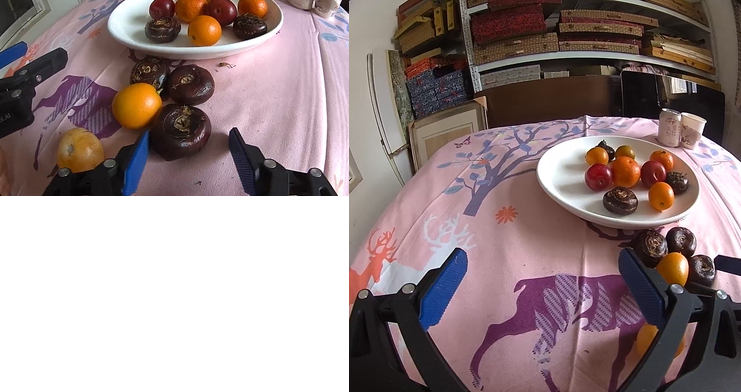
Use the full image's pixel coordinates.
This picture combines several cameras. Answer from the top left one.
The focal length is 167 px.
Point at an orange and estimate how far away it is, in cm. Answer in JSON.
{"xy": [136, 105], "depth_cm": 11.8}
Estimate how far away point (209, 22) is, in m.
0.162
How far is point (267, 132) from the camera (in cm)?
12.3
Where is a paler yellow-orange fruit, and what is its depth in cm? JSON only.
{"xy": [80, 150], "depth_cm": 9.4}
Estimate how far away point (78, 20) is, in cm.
31.5
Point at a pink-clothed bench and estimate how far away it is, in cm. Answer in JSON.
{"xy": [311, 94], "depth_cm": 13.9}
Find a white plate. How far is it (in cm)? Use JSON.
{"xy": [275, 24], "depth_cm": 17.3}
